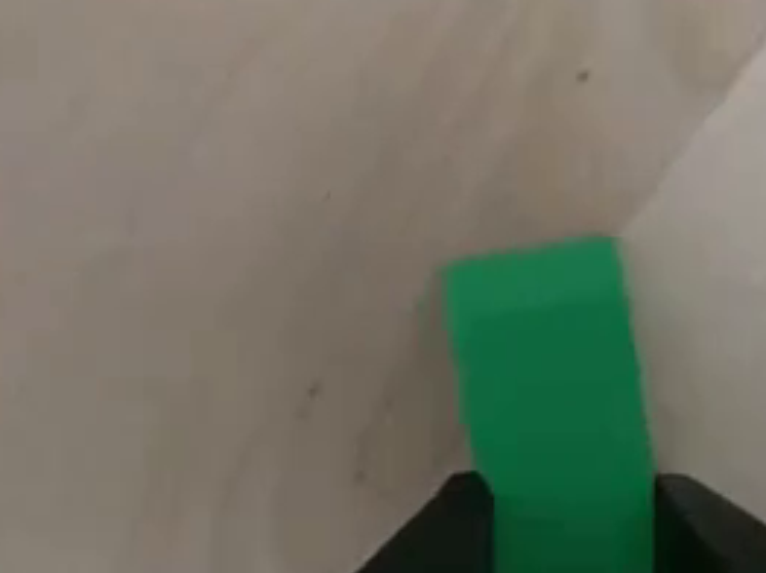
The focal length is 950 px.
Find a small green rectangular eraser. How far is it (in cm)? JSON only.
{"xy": [554, 460], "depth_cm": 10.2}
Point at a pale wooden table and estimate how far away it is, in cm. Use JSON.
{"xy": [62, 165], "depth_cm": 11.5}
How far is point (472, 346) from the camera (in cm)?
10.1
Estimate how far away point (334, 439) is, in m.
0.114
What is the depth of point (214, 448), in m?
0.115
